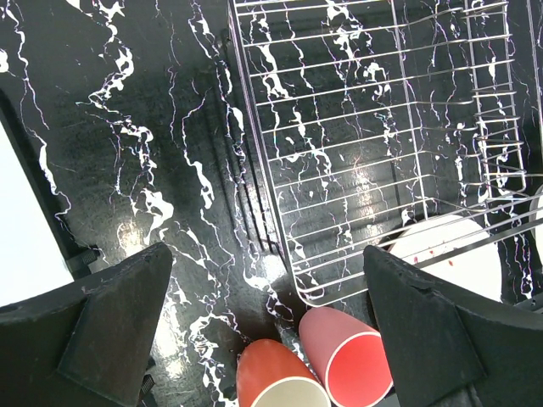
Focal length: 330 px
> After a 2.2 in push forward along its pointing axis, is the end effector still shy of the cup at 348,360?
Nope
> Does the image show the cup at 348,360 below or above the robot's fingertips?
Below
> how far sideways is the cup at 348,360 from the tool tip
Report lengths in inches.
right 3.4
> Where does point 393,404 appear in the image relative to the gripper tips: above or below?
Below
